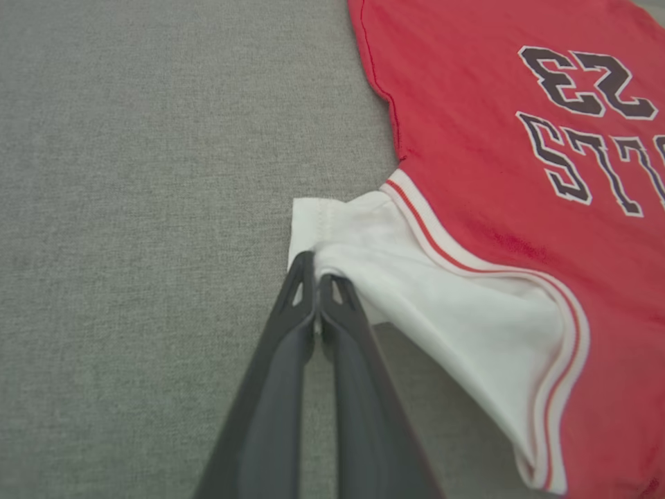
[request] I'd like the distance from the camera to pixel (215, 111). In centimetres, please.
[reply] 17.7 cm
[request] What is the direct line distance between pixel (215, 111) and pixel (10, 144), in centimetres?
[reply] 10.4 cm
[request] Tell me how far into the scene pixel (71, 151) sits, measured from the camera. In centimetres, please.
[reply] 15.2 cm
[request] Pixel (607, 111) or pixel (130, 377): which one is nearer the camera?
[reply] Pixel (130, 377)
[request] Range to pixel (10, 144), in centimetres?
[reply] 14.9 cm
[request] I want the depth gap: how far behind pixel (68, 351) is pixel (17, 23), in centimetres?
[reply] 8.7 cm
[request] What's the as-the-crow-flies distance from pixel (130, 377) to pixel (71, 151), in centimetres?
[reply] 11.6 cm
